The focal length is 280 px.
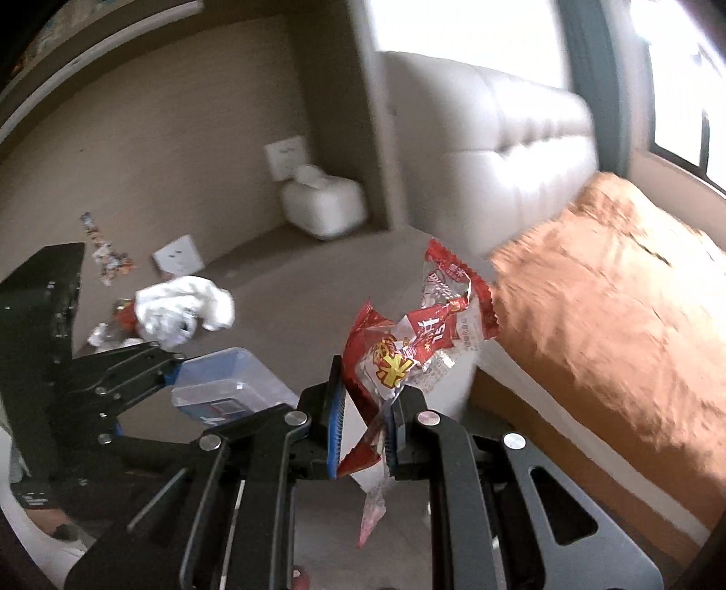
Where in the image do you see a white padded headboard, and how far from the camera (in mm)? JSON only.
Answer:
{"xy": [513, 150], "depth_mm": 673}

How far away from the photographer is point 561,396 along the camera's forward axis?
495 millimetres

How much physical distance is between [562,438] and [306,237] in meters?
0.804

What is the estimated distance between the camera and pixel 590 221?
895mm

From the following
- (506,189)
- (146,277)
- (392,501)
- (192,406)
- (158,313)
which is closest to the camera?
(192,406)

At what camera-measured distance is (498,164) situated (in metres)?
0.633

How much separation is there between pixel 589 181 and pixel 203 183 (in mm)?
1756

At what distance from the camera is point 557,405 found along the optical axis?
50.4cm

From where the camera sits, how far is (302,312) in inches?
14.11

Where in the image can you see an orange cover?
[613,309]

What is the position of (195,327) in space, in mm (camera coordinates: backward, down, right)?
(-371, 46, -256)

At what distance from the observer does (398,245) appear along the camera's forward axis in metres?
0.446

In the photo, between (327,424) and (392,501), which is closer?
(327,424)

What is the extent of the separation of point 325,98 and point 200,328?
459mm

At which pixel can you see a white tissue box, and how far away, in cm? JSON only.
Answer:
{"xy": [325, 204], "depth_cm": 45.4}

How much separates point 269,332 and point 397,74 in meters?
0.609

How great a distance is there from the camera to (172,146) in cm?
38.1

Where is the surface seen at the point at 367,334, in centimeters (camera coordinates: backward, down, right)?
(-10.6, 1.4, 0.2)

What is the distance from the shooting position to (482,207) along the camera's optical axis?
2.097ft
